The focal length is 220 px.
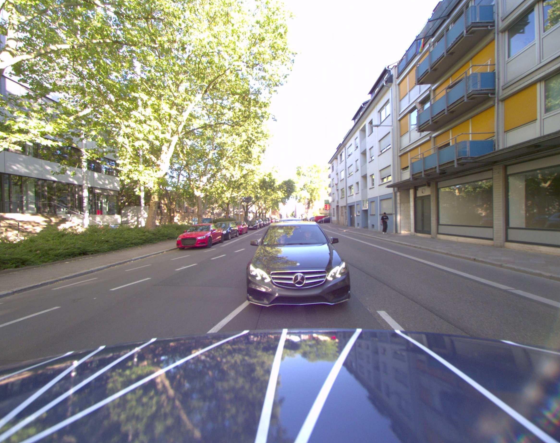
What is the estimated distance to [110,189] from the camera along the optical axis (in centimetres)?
2710

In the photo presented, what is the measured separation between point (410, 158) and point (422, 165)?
13.7 ft

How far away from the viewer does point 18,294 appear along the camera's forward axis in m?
5.63

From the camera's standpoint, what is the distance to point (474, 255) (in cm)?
825

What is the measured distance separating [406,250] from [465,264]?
10.0 ft

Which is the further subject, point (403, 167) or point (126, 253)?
point (403, 167)

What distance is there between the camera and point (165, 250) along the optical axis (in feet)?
41.6

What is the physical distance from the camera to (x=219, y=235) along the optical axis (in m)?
14.5

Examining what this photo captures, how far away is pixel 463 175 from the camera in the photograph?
10312 mm

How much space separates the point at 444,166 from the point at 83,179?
2644 cm

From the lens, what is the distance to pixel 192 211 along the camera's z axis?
182 feet

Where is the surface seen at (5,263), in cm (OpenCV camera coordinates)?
(-841, 128, 699)

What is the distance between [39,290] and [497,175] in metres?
16.1

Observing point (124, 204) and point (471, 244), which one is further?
point (124, 204)

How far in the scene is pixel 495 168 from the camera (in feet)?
29.0

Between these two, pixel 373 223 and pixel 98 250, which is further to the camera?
pixel 373 223

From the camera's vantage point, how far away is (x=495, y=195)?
886cm

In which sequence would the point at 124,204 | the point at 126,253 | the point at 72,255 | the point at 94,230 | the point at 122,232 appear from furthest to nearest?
the point at 124,204 → the point at 122,232 → the point at 94,230 → the point at 126,253 → the point at 72,255

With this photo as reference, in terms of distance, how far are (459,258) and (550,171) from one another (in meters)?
3.94

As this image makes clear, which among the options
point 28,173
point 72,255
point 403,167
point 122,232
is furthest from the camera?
point 28,173

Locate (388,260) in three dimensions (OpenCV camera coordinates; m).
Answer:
(4.20, 1.50, 8.28)

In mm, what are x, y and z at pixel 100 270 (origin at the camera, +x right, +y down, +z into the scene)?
(-6413, 1749, 8069)

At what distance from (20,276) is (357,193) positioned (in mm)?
27345
